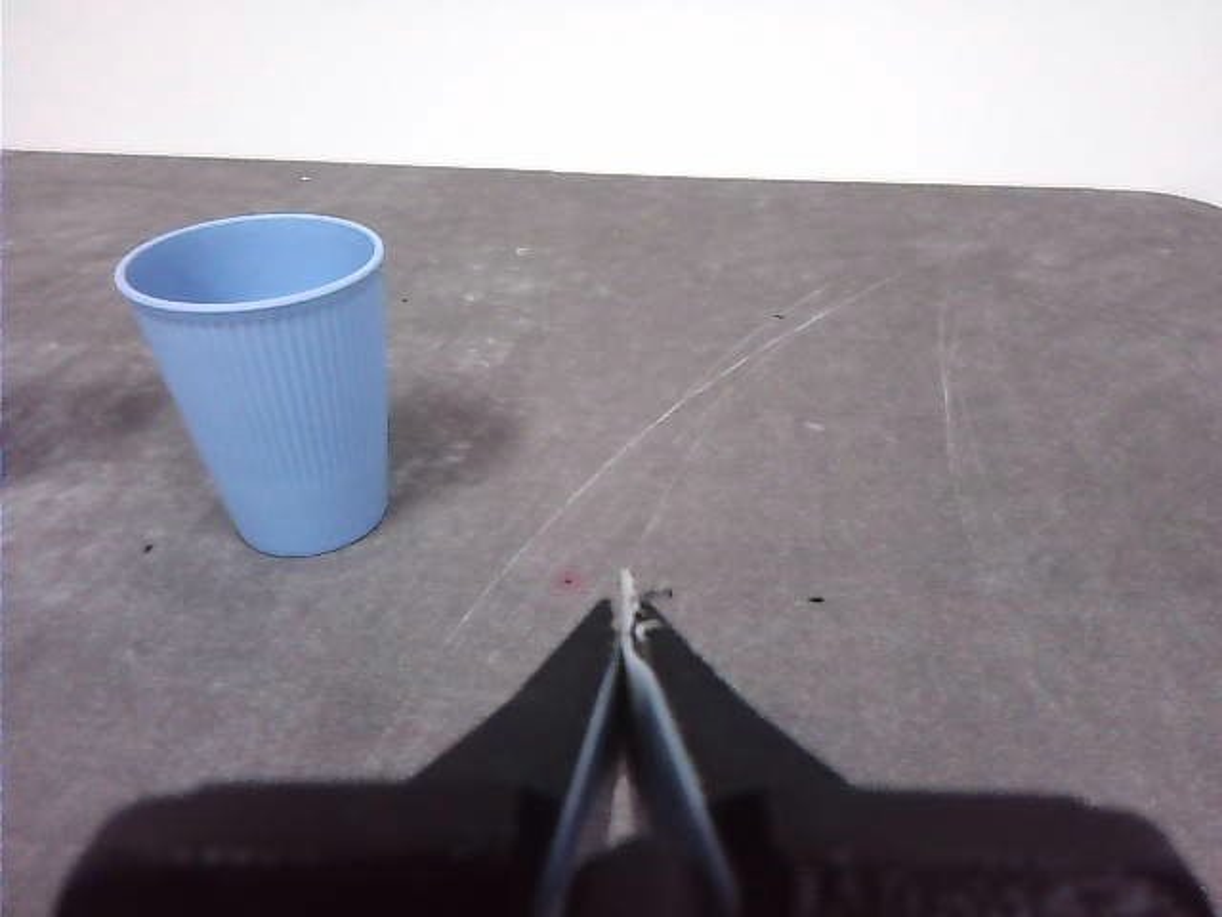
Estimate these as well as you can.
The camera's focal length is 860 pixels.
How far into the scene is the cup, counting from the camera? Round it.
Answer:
Its depth is about 27 cm.
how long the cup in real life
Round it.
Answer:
It comes to about 12 cm.
